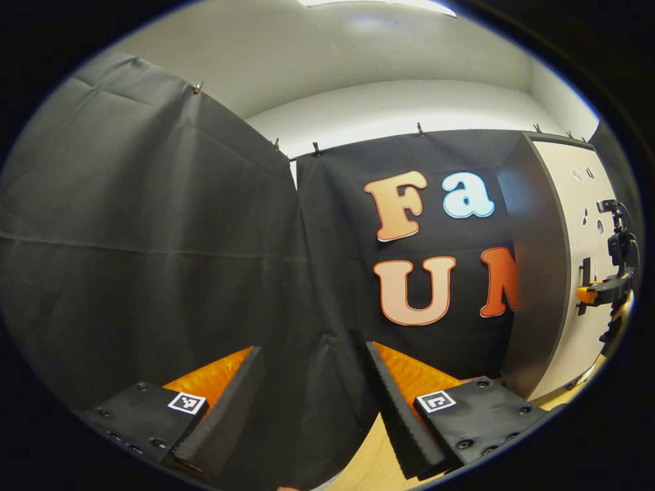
Give the depth of point column 416, row 349 relative to the camera. Give it in centimeters. Round it. Roughly 77 cm.
Give the depth of point column 156, row 236 relative to the camera. Give it in centimeters. Round it. Roughly 32 cm.
Give the depth of point column 312, row 337 relative to the camera. Give it in centimeters. Round it. Roughly 79 cm.
